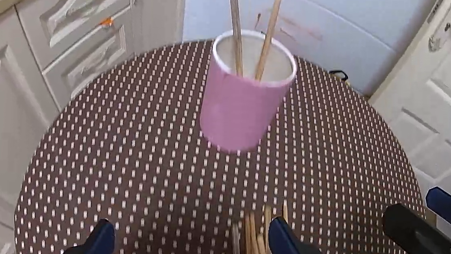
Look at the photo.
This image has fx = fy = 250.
(1) How broad is the pink cup (millimeters)? No need to be exact. Return JSON.
Solution: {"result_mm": 72}
